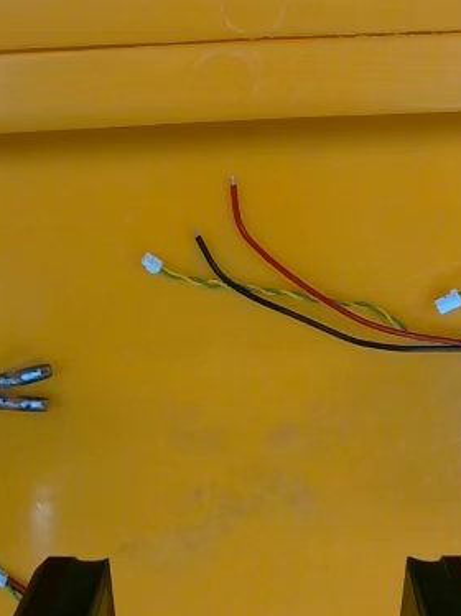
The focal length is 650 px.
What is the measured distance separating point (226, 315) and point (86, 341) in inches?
1.84

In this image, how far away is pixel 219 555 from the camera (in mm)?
252

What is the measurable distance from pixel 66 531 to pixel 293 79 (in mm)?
191

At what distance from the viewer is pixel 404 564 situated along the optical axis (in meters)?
0.254

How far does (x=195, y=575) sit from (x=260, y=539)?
0.030 metres

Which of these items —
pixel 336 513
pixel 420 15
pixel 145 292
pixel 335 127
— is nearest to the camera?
pixel 420 15

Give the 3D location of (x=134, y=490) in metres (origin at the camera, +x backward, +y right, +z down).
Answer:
(-0.240, -0.034, 0.065)

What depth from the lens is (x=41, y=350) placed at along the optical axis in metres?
0.218

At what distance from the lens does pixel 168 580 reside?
256 mm

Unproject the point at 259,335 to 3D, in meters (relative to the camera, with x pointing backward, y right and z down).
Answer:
(-0.215, 0.010, 0.009)

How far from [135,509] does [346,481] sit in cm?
7.7

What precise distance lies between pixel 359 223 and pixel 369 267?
0.015 metres

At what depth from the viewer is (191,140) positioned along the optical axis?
0.625 feet

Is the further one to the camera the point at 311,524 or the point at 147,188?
the point at 311,524

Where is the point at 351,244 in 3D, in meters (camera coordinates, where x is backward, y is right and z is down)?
(-0.203, 0.038, -0.020)

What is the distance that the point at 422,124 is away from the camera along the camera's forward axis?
0.188m

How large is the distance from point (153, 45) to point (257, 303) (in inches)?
4.11

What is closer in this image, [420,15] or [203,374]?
[420,15]

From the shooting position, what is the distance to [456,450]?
23.3 centimetres

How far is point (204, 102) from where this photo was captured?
12.5 cm

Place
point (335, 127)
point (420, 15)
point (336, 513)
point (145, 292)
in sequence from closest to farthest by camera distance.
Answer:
1. point (420, 15)
2. point (335, 127)
3. point (145, 292)
4. point (336, 513)

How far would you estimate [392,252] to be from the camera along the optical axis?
0.204 metres

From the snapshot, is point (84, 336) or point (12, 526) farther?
point (12, 526)
